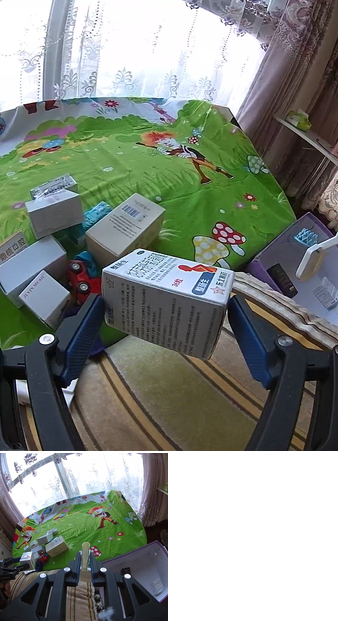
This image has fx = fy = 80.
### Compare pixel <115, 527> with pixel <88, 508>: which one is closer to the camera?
Pixel <115, 527>

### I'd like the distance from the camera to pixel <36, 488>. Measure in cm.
Around 60.2 centimetres

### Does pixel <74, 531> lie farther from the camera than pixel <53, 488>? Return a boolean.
False

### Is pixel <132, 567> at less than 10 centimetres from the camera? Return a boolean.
False

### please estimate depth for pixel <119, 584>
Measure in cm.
Around 6.2 centimetres

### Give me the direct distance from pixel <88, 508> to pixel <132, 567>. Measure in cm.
Around 50.5 centimetres

